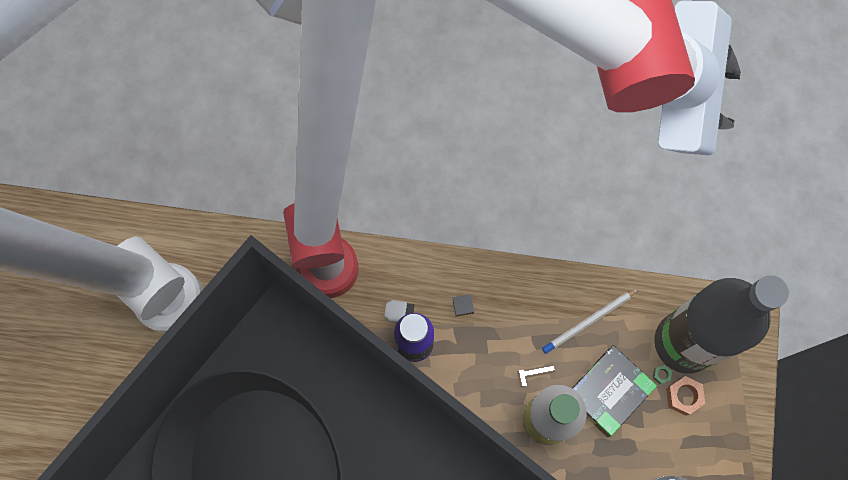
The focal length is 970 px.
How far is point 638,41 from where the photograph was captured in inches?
22.71

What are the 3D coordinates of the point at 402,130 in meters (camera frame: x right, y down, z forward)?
(-0.048, -0.246, 2.187)

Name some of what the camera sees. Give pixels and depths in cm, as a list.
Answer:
- pencil [587,322]: 116.6 cm
- box [613,390]: 112.6 cm

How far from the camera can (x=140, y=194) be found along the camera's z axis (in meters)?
2.151

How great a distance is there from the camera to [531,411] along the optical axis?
3.434 ft

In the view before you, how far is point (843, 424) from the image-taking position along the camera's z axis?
1.388 meters

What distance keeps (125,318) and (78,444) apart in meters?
0.233

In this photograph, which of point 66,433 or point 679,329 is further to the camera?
point 66,433

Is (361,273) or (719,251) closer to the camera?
(361,273)

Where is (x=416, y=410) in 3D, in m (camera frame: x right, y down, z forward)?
(-0.009, 0.201, 1.146)

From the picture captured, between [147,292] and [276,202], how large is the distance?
3.718 ft

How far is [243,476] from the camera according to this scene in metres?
1.096

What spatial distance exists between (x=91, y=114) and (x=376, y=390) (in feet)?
4.391

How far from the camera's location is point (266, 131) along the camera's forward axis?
2187 millimetres

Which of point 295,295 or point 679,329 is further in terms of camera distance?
point 295,295

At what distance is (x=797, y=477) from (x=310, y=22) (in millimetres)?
1272

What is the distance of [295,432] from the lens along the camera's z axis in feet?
3.531

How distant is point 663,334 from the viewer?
1124 millimetres
